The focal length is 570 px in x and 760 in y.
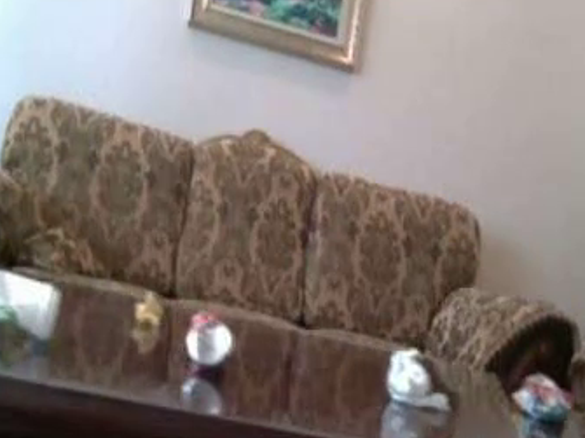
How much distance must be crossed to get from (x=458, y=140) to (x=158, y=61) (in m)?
1.492

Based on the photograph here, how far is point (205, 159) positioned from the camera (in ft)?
8.135

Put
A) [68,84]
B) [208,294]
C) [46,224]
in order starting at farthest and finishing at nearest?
[68,84] > [208,294] > [46,224]

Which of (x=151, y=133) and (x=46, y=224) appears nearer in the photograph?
(x=46, y=224)

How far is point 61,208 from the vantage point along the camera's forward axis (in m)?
2.299

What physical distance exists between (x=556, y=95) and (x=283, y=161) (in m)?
1.470

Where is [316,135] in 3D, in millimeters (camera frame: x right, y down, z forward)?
(123, -302, 2794)

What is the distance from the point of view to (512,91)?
2.902m

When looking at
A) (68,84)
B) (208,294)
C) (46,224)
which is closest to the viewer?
(46,224)

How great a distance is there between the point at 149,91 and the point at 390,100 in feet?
3.809

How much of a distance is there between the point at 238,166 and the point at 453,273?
1.003 m

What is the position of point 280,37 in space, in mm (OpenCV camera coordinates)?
(-55, -648, 2778)

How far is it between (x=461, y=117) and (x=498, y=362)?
1.265m

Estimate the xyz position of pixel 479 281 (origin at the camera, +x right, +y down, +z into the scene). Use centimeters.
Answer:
(94.1, 23.8, 283.1)

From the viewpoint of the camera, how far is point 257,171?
248.2cm

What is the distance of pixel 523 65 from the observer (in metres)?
2.911

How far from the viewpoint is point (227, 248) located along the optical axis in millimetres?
2389

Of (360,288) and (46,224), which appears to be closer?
(46,224)

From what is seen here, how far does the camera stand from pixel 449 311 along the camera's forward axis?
2.365 metres

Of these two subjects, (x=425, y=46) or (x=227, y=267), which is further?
(x=425, y=46)

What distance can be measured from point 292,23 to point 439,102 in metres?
0.781

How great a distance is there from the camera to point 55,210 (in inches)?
82.48

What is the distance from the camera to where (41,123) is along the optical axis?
236.1 centimetres
